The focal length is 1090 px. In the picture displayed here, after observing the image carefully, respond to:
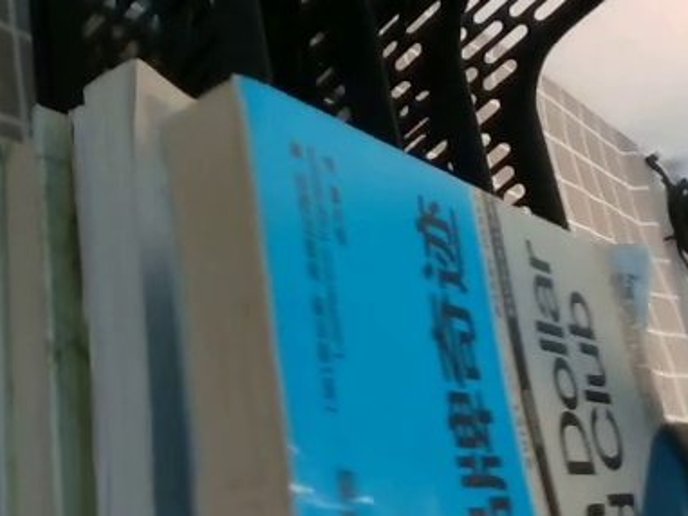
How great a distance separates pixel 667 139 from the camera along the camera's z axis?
1.20 metres

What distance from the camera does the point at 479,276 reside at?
12.35 inches

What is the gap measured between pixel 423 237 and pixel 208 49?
11.8 cm

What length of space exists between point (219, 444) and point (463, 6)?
14.65 inches

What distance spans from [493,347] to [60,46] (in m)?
0.21

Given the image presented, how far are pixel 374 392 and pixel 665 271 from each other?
90.5 cm

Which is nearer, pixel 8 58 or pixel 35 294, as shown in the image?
pixel 35 294

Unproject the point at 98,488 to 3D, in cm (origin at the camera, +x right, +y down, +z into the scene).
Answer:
(-5.8, 5.5, 25.9)

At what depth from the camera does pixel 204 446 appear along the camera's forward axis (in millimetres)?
225

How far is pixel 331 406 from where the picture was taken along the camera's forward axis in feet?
0.74

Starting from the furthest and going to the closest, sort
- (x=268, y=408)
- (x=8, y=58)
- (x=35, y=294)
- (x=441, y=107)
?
(x=441, y=107)
(x=8, y=58)
(x=35, y=294)
(x=268, y=408)

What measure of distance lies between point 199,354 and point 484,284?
0.11m

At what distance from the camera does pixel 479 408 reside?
28.6 cm

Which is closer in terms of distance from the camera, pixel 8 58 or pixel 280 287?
pixel 280 287

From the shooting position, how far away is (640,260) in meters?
0.44

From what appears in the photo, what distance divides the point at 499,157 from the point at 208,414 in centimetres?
39.1

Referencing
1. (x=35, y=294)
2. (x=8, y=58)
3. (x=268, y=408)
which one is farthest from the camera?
(x=8, y=58)

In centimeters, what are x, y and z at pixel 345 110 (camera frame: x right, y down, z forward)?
(0.1, -6.1, 44.8)

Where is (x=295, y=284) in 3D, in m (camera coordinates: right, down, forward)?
(-0.010, 0.006, 0.229)

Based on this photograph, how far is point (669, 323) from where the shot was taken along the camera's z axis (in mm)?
1038

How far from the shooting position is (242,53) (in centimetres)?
35.1

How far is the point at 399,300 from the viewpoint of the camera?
0.876ft

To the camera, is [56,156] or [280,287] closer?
[280,287]
